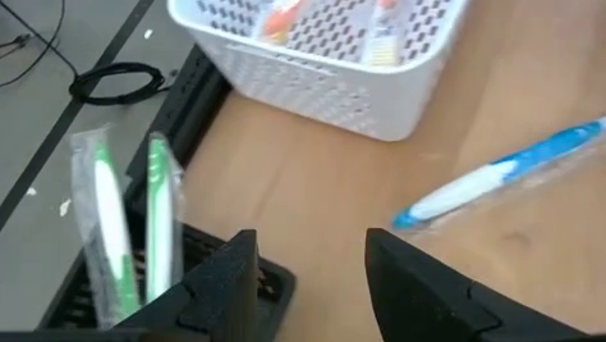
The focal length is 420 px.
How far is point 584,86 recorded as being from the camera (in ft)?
0.788

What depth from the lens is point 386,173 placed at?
244 mm

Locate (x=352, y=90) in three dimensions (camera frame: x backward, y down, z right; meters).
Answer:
(-0.205, -0.039, 0.024)

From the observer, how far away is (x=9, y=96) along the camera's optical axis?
1.564 metres

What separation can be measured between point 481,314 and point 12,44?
2.151m

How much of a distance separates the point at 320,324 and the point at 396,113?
0.385 ft

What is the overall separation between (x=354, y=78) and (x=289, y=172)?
0.084 m

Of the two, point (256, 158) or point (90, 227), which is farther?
point (256, 158)

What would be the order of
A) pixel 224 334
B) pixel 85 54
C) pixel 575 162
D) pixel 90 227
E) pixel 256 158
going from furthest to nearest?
pixel 85 54
pixel 256 158
pixel 575 162
pixel 90 227
pixel 224 334

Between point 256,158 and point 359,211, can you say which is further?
point 256,158

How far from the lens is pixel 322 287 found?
0.226 metres

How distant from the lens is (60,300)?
0.198 meters

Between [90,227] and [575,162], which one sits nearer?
[90,227]

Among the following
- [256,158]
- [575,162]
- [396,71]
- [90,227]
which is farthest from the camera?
[256,158]

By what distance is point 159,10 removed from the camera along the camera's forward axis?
155.5cm

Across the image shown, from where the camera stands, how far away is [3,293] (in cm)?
122.5

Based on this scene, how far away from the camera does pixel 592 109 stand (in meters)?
0.234

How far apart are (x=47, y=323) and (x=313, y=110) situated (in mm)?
182

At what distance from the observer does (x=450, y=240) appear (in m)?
0.223

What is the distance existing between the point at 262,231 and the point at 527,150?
6.00 inches

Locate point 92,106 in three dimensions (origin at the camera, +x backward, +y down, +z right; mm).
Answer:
(-1436, -231, -760)

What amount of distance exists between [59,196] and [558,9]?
144.4 centimetres

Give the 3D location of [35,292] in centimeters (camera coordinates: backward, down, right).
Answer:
(-120.2, 37.3, -82.2)
